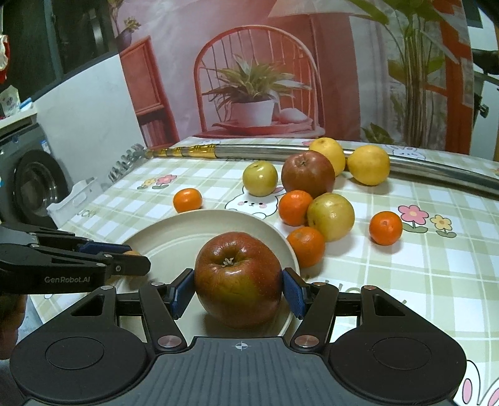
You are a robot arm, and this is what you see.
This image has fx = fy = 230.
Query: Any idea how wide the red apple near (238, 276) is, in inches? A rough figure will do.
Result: 2 in
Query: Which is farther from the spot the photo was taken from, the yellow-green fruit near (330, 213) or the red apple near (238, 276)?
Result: the yellow-green fruit
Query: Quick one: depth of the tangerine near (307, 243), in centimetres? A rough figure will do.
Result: 19 cm
